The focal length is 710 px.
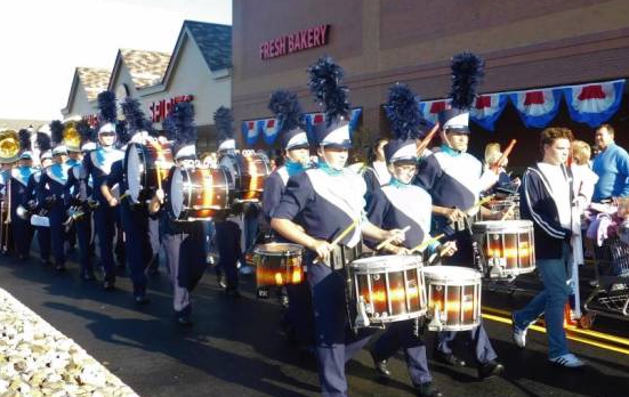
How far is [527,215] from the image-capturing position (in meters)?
5.49

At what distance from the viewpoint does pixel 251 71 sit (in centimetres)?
2693

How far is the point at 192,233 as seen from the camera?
25.3 feet

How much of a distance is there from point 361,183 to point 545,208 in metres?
1.56

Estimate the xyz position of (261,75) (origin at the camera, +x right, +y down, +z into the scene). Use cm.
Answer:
(-193, -451, 2617)

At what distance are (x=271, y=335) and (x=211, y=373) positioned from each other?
4.10 feet

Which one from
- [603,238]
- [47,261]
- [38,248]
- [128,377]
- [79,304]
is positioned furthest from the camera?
[38,248]

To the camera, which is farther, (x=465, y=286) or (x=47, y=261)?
(x=47, y=261)

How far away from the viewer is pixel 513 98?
16.0 metres

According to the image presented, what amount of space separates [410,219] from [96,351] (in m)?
3.12

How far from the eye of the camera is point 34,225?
11.9 meters

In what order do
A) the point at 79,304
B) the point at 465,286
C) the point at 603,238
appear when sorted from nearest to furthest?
the point at 465,286 < the point at 603,238 < the point at 79,304

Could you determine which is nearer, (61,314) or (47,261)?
(61,314)

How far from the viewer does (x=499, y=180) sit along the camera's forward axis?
1022 cm

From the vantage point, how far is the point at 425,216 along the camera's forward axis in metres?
5.17

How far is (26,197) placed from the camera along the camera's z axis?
40.8 ft

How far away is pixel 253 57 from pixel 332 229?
22903 millimetres

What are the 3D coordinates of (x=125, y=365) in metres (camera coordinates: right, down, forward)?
(-1.56, 1.37, 5.86)

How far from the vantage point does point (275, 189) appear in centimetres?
726

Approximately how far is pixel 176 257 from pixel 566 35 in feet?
35.0

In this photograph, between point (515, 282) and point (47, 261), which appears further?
point (47, 261)

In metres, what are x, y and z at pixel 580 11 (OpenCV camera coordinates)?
(5.47, -3.84, 14.46)

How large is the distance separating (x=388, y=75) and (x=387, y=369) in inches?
597
